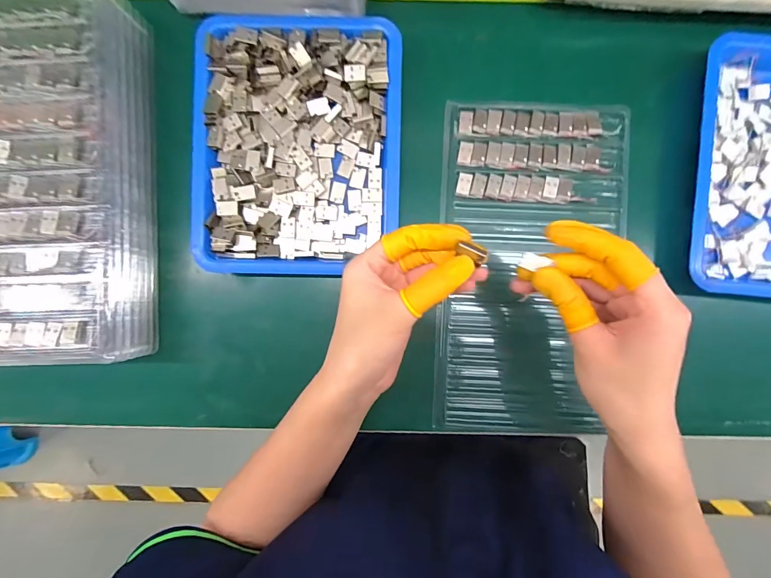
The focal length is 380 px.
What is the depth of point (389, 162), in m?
0.309
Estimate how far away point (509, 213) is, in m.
0.332
